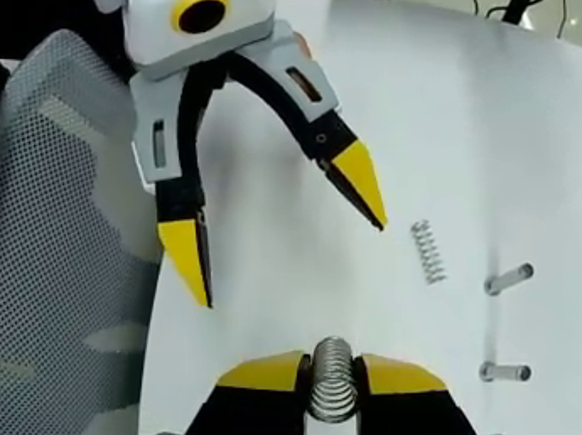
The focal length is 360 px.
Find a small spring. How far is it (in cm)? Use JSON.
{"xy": [432, 262], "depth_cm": 27.9}
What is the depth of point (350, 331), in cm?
26.0
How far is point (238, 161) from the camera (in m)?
0.320
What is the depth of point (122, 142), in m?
0.264
